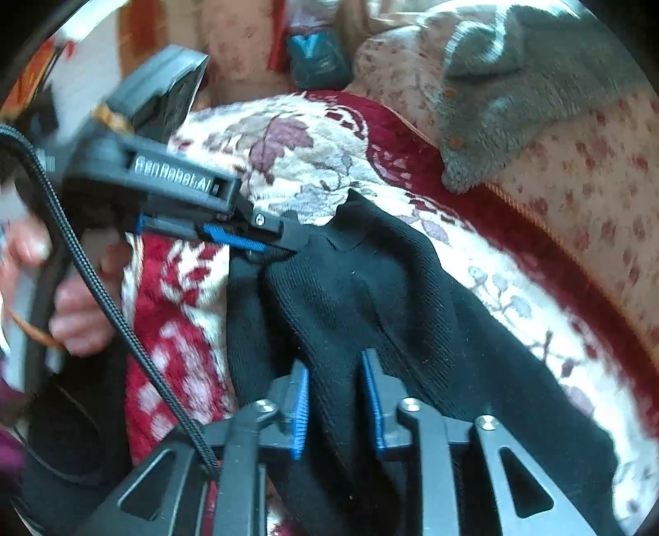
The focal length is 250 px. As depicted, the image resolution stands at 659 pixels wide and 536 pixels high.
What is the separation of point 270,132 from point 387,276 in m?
0.342

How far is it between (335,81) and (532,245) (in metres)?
0.880

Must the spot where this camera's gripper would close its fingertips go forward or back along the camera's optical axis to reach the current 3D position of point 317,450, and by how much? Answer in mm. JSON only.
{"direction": "back", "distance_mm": 39}

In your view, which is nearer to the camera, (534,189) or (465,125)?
(534,189)

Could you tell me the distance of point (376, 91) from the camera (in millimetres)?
485

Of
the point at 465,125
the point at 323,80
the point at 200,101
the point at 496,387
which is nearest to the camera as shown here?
the point at 496,387

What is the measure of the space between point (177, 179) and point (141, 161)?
1.8 centimetres

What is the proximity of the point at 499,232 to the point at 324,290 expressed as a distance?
0.928ft

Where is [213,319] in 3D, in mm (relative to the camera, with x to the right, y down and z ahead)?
(-86, 20, 169)

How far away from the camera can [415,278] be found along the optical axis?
0.135m

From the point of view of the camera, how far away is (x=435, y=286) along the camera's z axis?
12.5 cm

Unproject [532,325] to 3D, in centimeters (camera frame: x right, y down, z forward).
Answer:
(16.6, 2.8, 15.9)

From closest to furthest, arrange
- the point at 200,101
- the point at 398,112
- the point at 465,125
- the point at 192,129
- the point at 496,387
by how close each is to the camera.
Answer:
the point at 496,387, the point at 465,125, the point at 192,129, the point at 398,112, the point at 200,101

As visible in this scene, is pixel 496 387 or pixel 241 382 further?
pixel 241 382

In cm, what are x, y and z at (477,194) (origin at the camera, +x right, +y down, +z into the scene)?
(21.8, -14.5, 31.4)

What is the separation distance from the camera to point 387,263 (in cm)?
15.4

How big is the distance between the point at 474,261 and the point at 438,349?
0.152m

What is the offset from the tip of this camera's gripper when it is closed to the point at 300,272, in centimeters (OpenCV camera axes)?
(-1.9, -4.8, 1.8)

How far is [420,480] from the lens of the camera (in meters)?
0.046

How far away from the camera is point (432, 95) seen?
1.164 feet

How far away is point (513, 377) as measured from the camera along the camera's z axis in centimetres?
9.4

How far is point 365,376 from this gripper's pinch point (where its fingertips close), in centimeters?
3.4

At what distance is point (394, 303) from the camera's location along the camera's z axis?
13.2cm

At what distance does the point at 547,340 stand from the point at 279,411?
0.676ft

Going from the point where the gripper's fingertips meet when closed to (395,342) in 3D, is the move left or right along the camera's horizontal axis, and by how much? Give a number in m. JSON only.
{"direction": "right", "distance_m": 0.029}

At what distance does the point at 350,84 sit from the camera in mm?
607

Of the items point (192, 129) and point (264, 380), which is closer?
point (264, 380)
